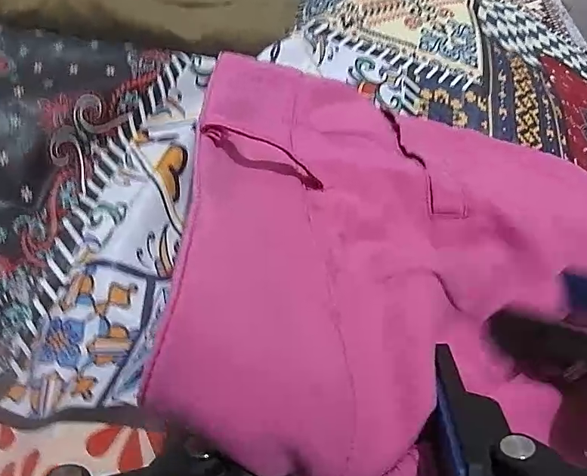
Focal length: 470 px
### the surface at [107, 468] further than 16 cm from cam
no

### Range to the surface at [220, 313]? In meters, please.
approximately 0.096 m

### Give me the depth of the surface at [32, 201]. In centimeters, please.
approximately 20.4 cm

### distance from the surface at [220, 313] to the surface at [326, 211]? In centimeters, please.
approximately 5.7 cm

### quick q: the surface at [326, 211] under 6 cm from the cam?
no

